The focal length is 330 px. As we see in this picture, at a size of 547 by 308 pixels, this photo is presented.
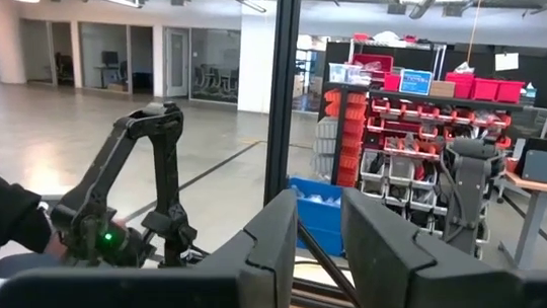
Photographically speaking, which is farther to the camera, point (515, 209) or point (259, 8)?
point (259, 8)

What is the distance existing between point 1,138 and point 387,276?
5.40m

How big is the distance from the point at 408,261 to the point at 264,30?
19.576 feet

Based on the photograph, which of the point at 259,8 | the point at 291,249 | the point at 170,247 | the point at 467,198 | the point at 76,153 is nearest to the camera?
the point at 291,249

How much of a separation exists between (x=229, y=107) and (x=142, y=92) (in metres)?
1.66

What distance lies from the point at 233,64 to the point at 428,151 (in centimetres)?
441.6

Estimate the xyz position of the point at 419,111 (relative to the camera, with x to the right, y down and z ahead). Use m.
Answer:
(0.950, -0.273, 2.072)

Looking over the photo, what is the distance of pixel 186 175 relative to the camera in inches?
145.57

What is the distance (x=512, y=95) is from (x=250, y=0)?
4.54 meters

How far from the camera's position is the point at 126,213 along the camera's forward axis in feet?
9.26

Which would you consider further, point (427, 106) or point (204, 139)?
point (204, 139)

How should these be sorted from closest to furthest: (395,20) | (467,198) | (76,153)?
(467,198) < (76,153) < (395,20)

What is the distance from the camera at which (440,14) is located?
4528mm

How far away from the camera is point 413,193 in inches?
85.78

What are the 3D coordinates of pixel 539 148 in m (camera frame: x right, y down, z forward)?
(1.592, -0.033, 1.877)

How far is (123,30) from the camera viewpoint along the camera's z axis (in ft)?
19.16

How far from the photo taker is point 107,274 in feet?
0.12

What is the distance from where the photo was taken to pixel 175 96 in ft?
19.81

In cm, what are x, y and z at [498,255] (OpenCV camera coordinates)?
(177.4, 80.1, 250.7)

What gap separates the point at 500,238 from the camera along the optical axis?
2759 millimetres

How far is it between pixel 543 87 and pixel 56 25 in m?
7.59

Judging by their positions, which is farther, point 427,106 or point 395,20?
point 395,20

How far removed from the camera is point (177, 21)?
5675mm
